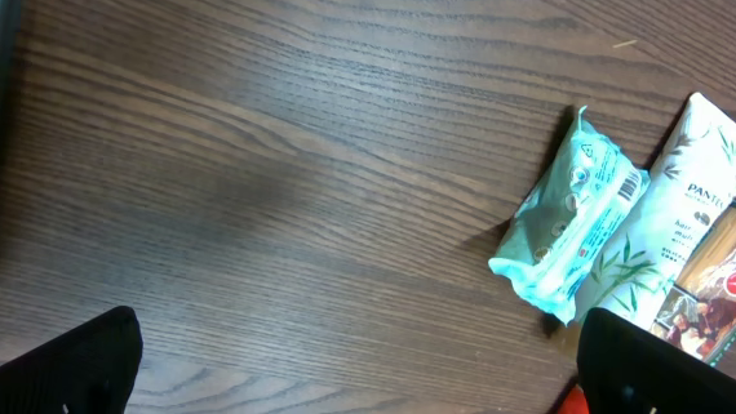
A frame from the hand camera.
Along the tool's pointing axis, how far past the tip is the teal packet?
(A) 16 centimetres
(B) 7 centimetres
A

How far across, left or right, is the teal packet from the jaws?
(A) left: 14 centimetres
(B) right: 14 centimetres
B

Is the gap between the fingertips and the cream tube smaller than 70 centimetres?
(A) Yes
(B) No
A

